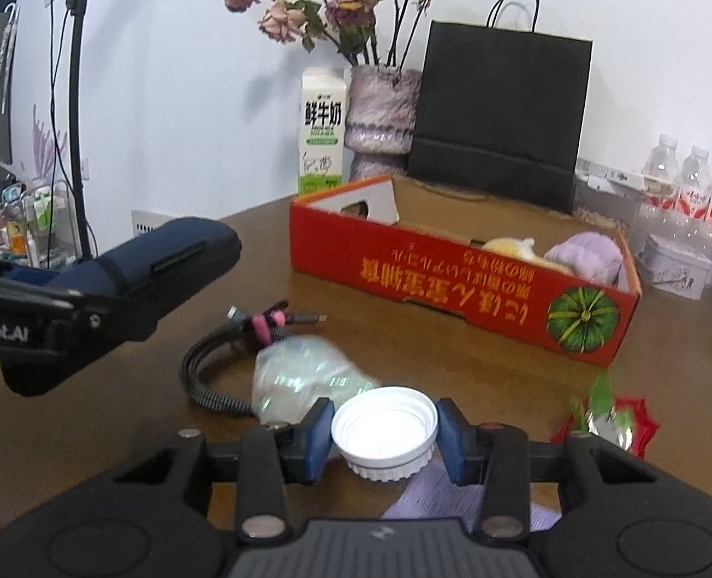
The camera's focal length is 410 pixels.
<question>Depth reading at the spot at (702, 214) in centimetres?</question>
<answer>~46.3 centimeters</answer>
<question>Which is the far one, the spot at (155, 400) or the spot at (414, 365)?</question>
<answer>the spot at (414, 365)</answer>
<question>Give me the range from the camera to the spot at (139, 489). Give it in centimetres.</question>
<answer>~6.0 centimeters</answer>
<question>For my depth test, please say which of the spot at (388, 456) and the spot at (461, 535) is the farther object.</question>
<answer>the spot at (388, 456)</answer>
